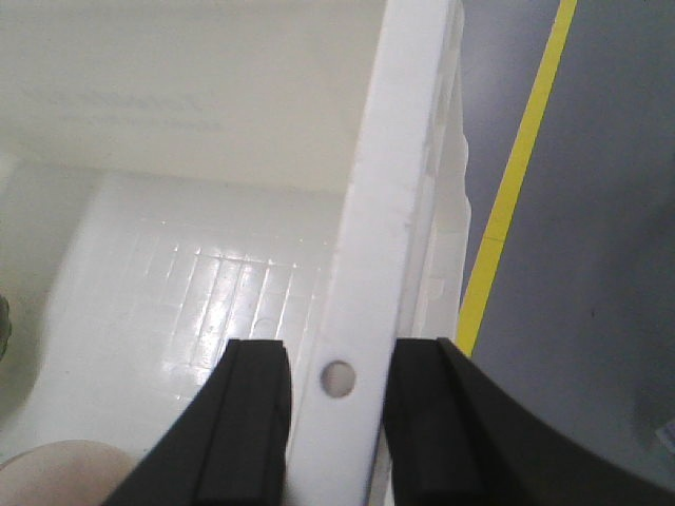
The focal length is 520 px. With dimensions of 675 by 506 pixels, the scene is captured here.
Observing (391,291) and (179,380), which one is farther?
(179,380)

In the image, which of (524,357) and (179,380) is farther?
(524,357)

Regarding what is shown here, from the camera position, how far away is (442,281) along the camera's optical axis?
284 millimetres

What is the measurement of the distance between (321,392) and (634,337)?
127.0cm

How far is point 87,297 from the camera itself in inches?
14.73

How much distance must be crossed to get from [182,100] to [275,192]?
97mm

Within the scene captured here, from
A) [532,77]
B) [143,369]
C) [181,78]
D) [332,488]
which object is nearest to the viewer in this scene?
[332,488]

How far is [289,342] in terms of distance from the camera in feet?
1.08

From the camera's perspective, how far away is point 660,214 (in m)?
1.25

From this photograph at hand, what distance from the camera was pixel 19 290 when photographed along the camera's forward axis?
1.295ft

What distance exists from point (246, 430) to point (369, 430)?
26mm

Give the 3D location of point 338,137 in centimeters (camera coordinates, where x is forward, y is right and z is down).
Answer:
(29.7, 0.1, -5.6)

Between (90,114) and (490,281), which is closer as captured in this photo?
(90,114)

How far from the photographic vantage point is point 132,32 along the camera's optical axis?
0.850 feet

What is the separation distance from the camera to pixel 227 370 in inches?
3.80

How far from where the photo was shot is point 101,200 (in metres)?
0.40

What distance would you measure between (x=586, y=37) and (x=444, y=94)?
5.329ft

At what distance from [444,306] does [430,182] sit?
14.2cm

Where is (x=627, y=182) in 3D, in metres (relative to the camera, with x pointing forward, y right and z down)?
(1.305, 0.719, -0.131)

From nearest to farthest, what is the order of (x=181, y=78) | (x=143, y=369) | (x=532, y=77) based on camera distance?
1. (x=181, y=78)
2. (x=143, y=369)
3. (x=532, y=77)

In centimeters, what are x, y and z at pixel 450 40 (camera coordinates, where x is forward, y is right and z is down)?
(14.9, 3.2, -5.6)

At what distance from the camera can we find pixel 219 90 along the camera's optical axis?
0.27 metres

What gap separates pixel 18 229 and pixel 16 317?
0.07 metres
